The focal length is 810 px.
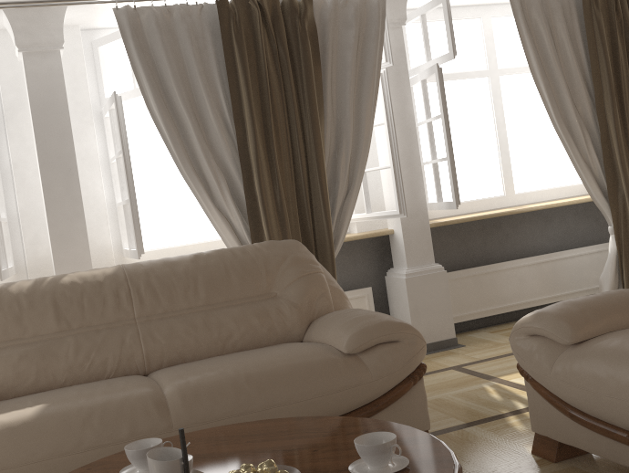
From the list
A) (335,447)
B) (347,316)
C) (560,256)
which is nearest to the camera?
(335,447)

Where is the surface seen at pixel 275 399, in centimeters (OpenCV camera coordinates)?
(-14, 60, 301)

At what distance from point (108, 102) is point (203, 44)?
70 cm

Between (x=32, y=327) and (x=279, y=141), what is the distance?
1.72 meters

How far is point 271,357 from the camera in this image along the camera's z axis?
10.4 feet

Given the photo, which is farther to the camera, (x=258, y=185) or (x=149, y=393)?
(x=258, y=185)

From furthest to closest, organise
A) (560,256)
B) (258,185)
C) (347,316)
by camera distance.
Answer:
(560,256), (258,185), (347,316)

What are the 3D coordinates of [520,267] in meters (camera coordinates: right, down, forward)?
(1.46, 0.22, 5.74)

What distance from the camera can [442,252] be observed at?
5.65 metres

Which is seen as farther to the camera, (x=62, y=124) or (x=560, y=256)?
(x=560, y=256)

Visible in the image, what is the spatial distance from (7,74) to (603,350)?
3652 millimetres

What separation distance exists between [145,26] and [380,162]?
1.79 meters

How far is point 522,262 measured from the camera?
5745 millimetres

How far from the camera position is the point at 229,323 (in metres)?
3.51

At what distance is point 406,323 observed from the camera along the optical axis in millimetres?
3256

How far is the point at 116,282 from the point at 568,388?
1.90 meters

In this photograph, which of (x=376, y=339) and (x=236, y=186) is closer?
(x=376, y=339)

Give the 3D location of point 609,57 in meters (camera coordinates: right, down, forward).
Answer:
(1.89, -1.14, 5.18)

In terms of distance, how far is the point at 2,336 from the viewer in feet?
10.8

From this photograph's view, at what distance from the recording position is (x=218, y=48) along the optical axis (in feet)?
14.4

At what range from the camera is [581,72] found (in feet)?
17.0

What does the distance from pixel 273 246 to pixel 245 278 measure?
0.26m

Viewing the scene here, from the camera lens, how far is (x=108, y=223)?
4.88 m
